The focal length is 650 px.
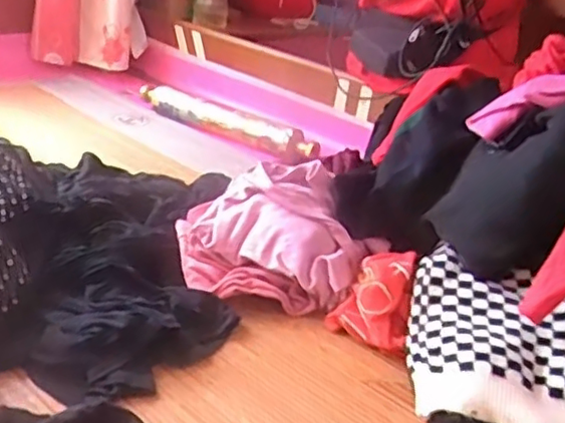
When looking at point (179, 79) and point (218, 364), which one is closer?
point (218, 364)

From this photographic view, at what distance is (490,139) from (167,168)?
693 millimetres

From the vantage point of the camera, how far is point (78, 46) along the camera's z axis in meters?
1.93

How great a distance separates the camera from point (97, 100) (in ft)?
5.74

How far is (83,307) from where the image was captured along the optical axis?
30.41 inches

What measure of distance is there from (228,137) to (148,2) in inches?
26.36

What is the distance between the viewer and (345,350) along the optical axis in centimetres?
83.2

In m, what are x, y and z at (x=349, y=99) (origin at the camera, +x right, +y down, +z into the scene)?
(0.157, -0.262, 1.521)

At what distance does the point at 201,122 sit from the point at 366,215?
0.76m

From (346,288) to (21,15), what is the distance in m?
1.55

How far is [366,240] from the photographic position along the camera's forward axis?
0.95 metres

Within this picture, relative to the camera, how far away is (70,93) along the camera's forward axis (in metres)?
1.79

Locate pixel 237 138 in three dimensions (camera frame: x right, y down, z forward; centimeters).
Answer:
(-10.7, -17.2, 154.5)

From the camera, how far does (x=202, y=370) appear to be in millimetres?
754

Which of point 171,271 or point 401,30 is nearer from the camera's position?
point 171,271

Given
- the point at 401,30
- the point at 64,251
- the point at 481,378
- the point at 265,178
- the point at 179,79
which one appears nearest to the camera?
the point at 481,378

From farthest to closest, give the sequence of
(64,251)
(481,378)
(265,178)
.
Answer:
(265,178) → (64,251) → (481,378)

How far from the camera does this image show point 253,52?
1.74 m

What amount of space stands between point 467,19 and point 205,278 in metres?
0.73

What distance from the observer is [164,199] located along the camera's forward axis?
1.10 metres

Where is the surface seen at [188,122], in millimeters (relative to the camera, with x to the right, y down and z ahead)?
(-233, -220, 1619)

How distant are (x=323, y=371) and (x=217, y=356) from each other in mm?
130

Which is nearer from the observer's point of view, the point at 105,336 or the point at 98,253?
the point at 105,336
